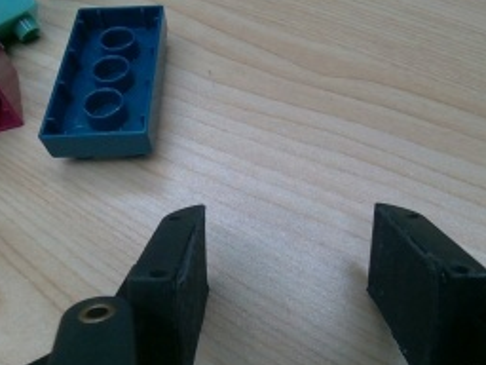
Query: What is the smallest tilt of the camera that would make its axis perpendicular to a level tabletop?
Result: 35 deg
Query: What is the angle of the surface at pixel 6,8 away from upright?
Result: 52 deg
